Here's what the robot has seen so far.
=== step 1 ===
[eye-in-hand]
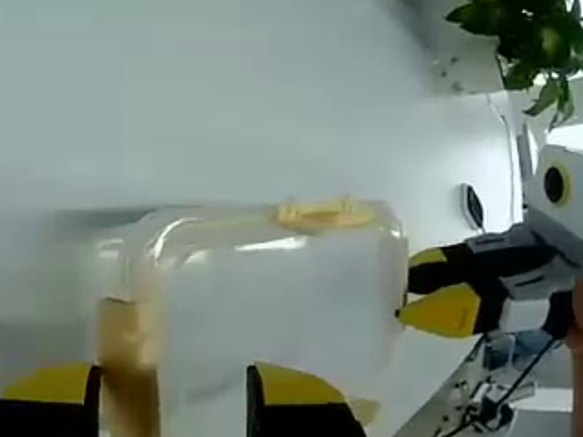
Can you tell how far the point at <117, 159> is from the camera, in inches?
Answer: around 6.7 inches
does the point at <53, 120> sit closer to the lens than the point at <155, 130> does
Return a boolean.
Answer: true
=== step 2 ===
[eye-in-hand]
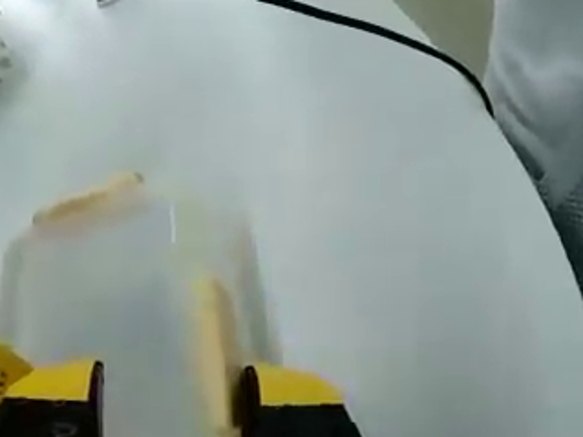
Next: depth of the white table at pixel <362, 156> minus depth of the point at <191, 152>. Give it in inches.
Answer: around -1.4 inches
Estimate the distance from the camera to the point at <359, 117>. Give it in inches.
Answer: around 9.4 inches
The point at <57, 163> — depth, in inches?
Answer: around 11.7 inches
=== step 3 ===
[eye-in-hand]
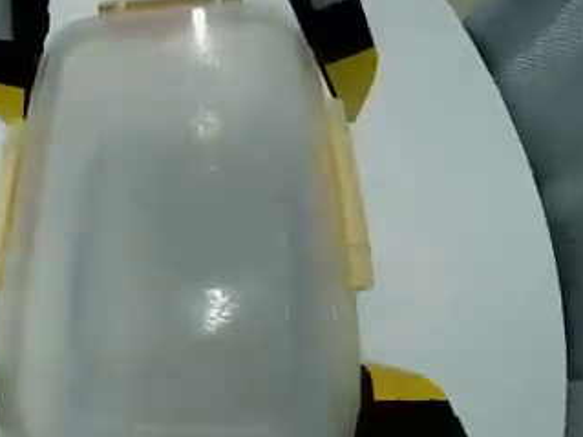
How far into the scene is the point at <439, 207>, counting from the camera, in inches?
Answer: around 8.1 inches
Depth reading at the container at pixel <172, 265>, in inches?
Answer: around 4.1 inches
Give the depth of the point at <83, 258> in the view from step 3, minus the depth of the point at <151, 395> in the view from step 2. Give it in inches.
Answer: -3.2 inches
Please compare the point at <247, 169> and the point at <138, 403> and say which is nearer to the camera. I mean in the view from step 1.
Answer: the point at <138, 403>
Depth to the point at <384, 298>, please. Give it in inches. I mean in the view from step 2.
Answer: around 7.2 inches
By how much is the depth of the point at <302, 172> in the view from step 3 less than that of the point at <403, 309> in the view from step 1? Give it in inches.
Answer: 4.0 inches
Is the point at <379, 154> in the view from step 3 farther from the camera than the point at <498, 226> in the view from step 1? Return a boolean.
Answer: false
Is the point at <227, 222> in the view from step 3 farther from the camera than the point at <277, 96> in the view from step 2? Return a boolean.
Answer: false
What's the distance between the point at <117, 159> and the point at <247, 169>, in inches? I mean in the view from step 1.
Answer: around 3.4 inches
